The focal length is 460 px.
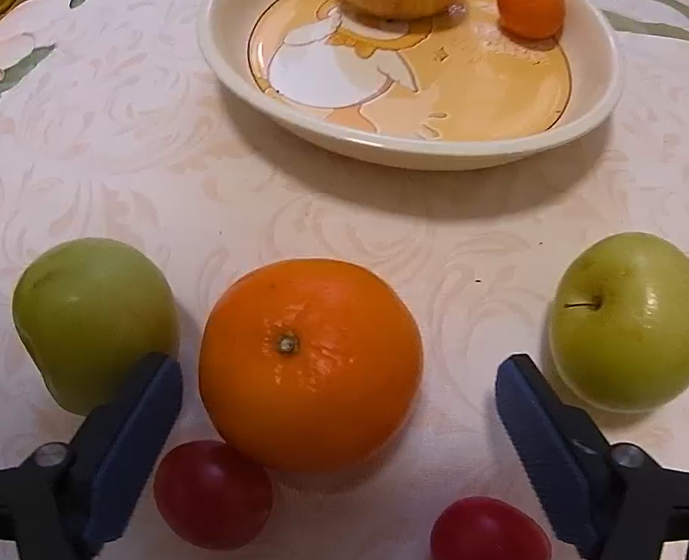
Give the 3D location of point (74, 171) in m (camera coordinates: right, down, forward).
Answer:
(-0.124, -0.047, 0.179)

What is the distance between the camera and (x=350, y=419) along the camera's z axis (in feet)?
0.334

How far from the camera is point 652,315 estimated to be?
4.01 inches

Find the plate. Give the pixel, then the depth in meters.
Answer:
[410, 146], 0.137 meters

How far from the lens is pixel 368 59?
0.199 m

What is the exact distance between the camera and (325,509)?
0.124m

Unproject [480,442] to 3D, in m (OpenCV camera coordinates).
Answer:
(0.042, 0.051, 0.132)

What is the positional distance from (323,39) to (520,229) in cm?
13.4

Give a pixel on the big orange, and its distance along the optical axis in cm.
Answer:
(309, 365), 10.1 cm

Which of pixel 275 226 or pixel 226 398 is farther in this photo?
pixel 275 226

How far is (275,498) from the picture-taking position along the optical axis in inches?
4.96

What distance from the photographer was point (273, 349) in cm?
10.2

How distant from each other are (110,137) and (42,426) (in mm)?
132

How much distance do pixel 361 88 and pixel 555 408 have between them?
156 mm

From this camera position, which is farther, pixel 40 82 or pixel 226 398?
pixel 40 82

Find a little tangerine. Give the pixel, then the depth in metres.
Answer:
[529, 7], 0.188 metres

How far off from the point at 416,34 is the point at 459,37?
0.074ft

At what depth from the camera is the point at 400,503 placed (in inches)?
4.92

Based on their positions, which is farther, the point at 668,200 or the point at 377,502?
the point at 668,200

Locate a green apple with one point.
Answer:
(94, 330)

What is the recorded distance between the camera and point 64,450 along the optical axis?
2.75 inches
